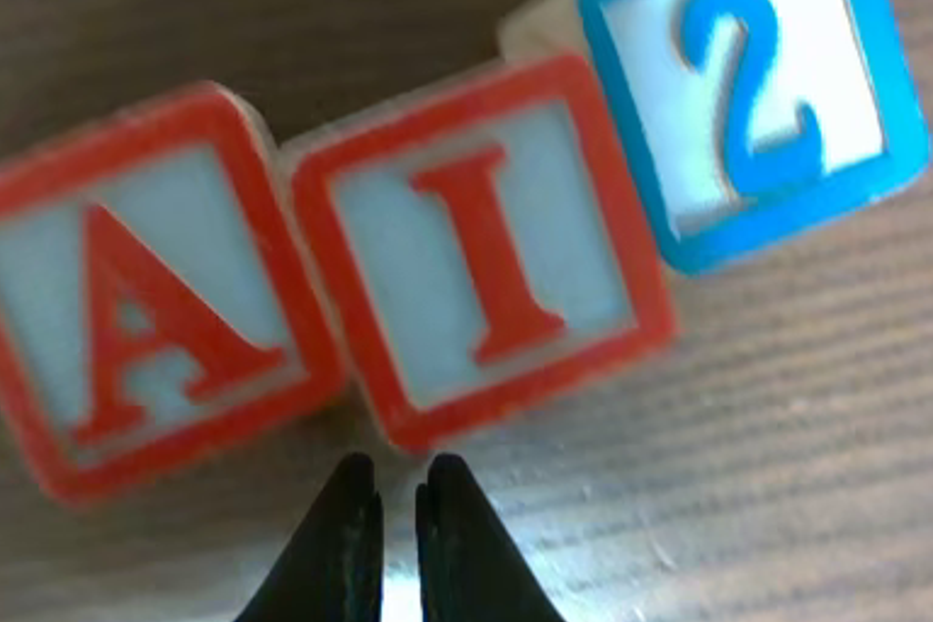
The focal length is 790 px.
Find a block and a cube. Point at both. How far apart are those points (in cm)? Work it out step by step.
Block: pixel (467, 207), depth ≈ 7.1 cm
Cube: pixel (732, 25), depth ≈ 7.3 cm
Offset across the image ≈ 3.0 cm
Depth offset = 7.3 − 7.1 = 0.2 cm
Total distance = √(offset across the image² + depth offset²) = √(3.0² + 0.2²) = 3.0 cm
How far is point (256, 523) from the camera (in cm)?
10.3
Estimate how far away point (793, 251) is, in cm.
10.9
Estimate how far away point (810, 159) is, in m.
0.075
